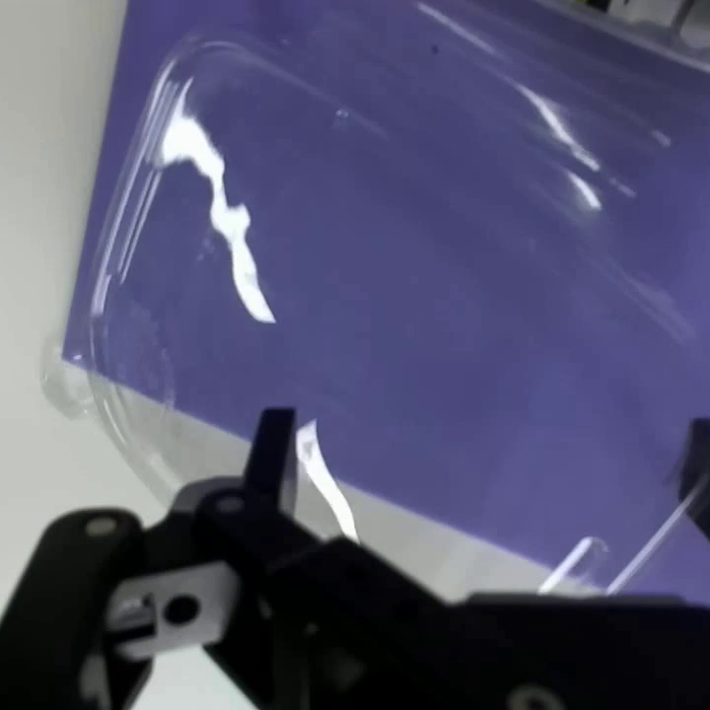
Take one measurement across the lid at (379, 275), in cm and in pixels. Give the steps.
True size ≈ 18.8 cm
Edges: (113, 205), (706, 361)
Size in pixels = √((706 - 113)² + (361 - 205)²) = 613 px
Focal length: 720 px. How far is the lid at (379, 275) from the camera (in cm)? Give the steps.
Depth = focal length × true size / size in pixels = 720 × 18.8 / 613 = 22.1 cm
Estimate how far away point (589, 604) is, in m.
0.097
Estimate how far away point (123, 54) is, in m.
0.235
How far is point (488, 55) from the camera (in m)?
0.192
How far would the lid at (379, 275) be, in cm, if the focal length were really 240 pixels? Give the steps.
Depth = focal length × true size / size in pixels = 240 × 18.8 / 613 = 7.4 cm
